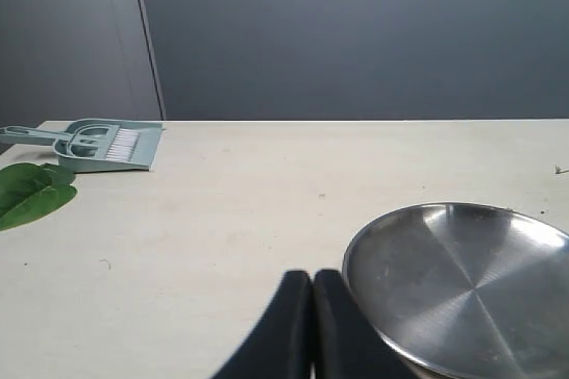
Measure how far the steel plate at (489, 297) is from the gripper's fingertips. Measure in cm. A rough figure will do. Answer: 31
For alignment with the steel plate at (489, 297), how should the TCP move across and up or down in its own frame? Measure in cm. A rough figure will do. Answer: right: 14, then down: 16
